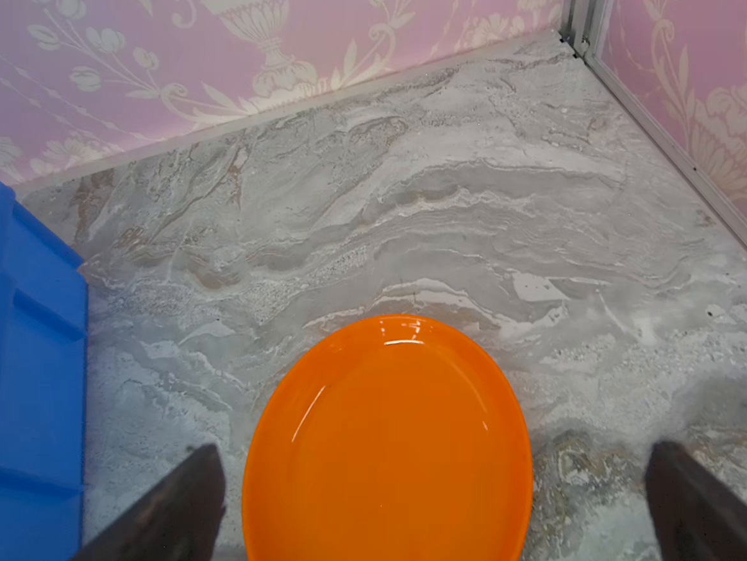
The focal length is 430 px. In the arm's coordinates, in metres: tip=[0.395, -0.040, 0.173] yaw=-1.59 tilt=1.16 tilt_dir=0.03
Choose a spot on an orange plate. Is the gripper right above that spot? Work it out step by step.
Orange plate: at (388, 466)
Spot straight below the gripper: (465, 541)
Gap right in the image: about -0.041 m
Gap up in the image: about 0.033 m
Image right, in the arm's axes = (cos(yaw), sin(yaw)) = (cos(-1.59), sin(-1.59)) = (-0.019, -1.000)
Image up, in the arm's axes = (-sin(yaw), cos(yaw)) = (1.000, -0.019)
Move = gap right * image right + gap up * image up = -0.041 * (-0.019, -1.000) + 0.033 * (1.000, -0.019) = (0.034, 0.040) m
Goal = tip + move = (0.395, -0.040) + (0.034, 0.040) = (0.429, 0.000) m
Length of the move = sqrt(0.034^2 + 0.040^2) = 0.052 m
Lined up (within 0.02 m)? 0.052 >= 0.02, so no
